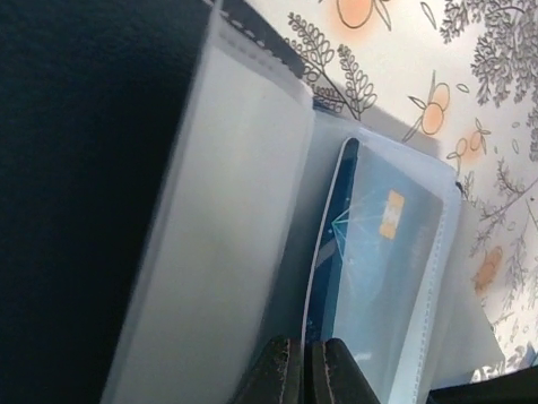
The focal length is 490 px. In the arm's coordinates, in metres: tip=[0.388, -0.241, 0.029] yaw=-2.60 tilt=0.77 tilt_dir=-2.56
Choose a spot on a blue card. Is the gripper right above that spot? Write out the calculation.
Blue card: at (376, 245)
Spot straight below the gripper: (262, 330)
Offset right in the picture ≈ 0.041 m
Offset up in the picture ≈ 0.002 m
Picture right, in the arm's axes = (cos(yaw), sin(yaw)) = (cos(-2.60), sin(-2.60)) = (-0.857, -0.516)
Picture up, in the arm's axes = (-sin(yaw), cos(yaw)) = (0.516, -0.857)
Move = offset right · picture right + offset up · picture up = 0.041 · (-0.857, -0.516) + 0.002 · (0.516, -0.857) = (-0.034, -0.023) m
Target = tip + move = (0.388, -0.241) + (-0.034, -0.023) = (0.354, -0.264) m
Length of the move = √((-0.034)² + (-0.023)²) = 0.041 m
Lined up (within 0.02 m)? 0.041 ≥ 0.02, so no
